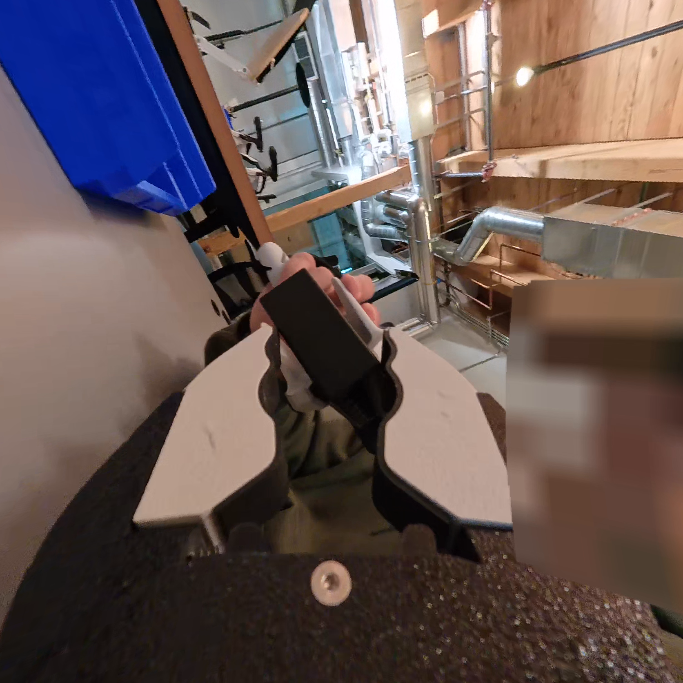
Give me the direct distance from the black switch at (314, 326) to the grey table at (47, 305). Give it in metres. around 0.186 m
If you measured from the camera, would point (36, 123) or the black switch at (314, 326) be closer? the black switch at (314, 326)
The blue bin at (90, 85) and the grey table at (47, 305): which is further from the camera? the blue bin
I want to know how far point (464, 177) is from the camera. Give it in metres. around 4.049 m
